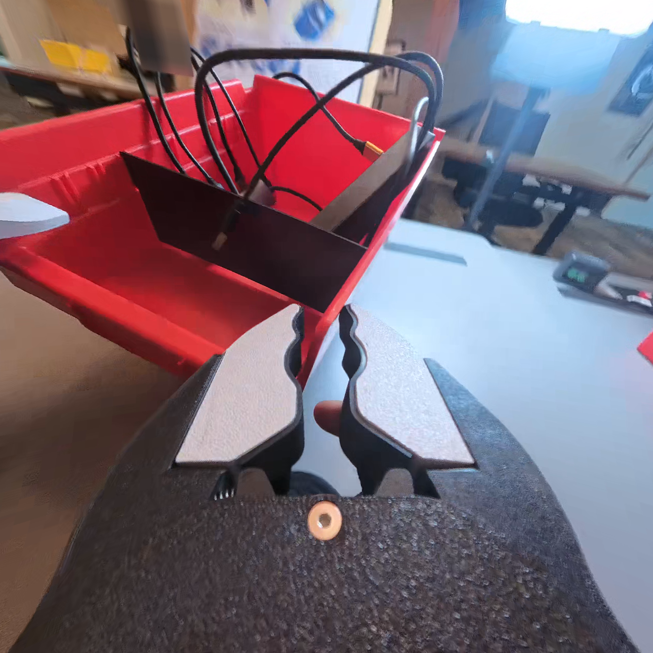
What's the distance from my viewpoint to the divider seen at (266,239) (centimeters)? The divider seen at (266,239) sits about 19.3 cm away.
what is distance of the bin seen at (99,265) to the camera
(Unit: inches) It's about 8.4 in away.
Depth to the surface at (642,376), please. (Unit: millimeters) Close to 395 mm.
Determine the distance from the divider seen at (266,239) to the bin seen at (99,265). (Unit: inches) My estimate is 5.3 in.
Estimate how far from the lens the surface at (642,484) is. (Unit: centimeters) That's 26.4 cm.
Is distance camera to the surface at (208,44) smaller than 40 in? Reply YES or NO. YES
